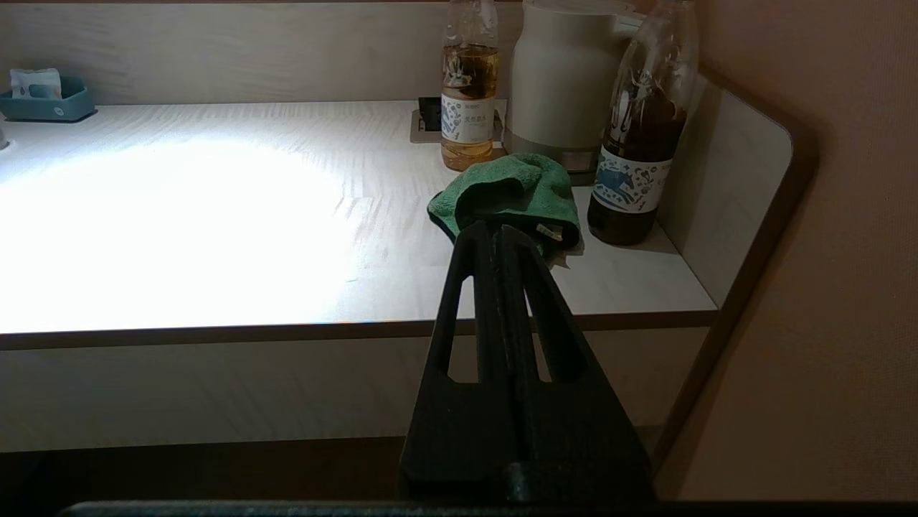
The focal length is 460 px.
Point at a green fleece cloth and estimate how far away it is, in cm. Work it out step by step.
Position in the image: (511, 191)
Edges: (445, 188), (576, 212)
Size in the image = √((576 - 445)² + (212 - 188)²) = 133 px
Real size ≈ 13.6 cm
Depth = focal length · real size / size in the image = 460 · 13.6 / 133 = 47.0 cm
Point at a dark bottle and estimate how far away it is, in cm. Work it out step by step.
Position in the image: (651, 98)
Edges: (610, 112), (682, 129)
Size in the image = √((682 - 610)² + (129 - 112)²) = 74 px
Real size ≈ 6.0 cm
Depth = focal length · real size / size in the image = 460 · 6.0 / 74 = 37.3 cm
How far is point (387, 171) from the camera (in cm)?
57.8
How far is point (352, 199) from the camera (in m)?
0.52
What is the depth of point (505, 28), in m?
0.71
